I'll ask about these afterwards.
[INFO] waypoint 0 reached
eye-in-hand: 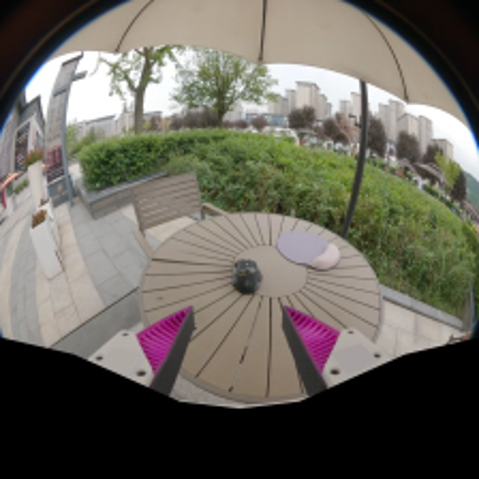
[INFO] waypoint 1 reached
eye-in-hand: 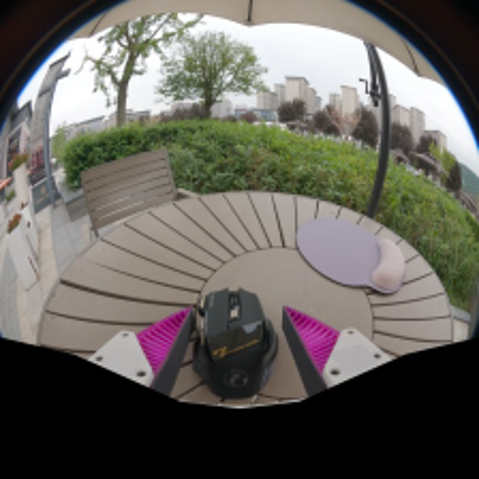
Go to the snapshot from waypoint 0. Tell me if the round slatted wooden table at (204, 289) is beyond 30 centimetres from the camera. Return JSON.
{"estimate": true}

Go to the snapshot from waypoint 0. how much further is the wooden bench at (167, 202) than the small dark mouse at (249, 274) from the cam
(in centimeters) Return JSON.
{"estimate_cm": 65.0}

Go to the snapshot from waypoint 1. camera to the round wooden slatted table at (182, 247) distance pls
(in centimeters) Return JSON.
{"estimate_cm": 31.9}

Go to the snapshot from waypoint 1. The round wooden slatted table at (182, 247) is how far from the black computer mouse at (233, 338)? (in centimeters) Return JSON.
{"estimate_cm": 20.9}

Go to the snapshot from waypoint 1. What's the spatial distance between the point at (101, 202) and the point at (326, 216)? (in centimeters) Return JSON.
{"estimate_cm": 89.8}

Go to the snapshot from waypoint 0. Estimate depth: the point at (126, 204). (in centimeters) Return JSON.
{"estimate_cm": 275.8}

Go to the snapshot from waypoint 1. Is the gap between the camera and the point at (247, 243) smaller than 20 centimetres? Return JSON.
{"estimate": false}

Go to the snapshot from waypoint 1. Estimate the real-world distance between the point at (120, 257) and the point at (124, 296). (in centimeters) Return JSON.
{"estimate_cm": 9.4}

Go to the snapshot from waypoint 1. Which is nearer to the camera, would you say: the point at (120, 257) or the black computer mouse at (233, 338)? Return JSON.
{"estimate": "black computer mouse at (233, 338)"}

